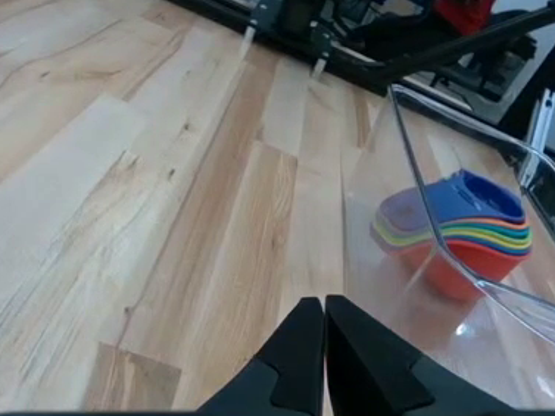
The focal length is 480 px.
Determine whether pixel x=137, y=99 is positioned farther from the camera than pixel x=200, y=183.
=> Yes.
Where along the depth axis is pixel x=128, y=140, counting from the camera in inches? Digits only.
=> 14.1
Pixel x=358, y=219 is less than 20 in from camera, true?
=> Yes.
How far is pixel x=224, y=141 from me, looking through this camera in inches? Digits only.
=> 16.3
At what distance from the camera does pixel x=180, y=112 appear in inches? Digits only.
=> 16.7
